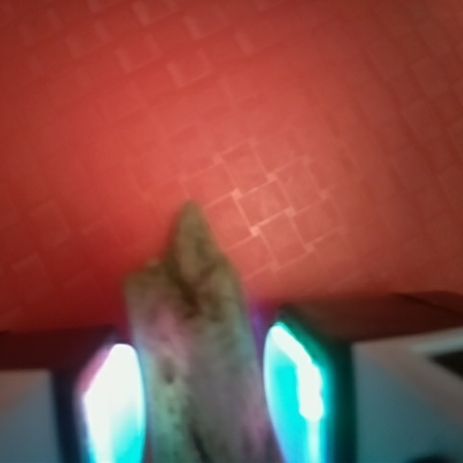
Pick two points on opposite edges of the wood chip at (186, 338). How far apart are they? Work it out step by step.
True span ≈ 2.3 cm
Edge pixels: (134, 345), (252, 330)
Apparent span = √((252 - 134)² + (345 - 330)²) = 119 px
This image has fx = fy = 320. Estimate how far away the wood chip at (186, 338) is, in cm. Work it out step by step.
Depth = focal length · true span / apparent span = 320 · 2.3 / 119 = 6.2 cm
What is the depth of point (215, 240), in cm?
6.2
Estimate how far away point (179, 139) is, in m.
0.061
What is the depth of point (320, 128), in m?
0.061
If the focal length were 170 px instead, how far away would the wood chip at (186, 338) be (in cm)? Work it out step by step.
Depth = focal length · true span / apparent span = 170 · 2.3 / 119 = 3.3 cm
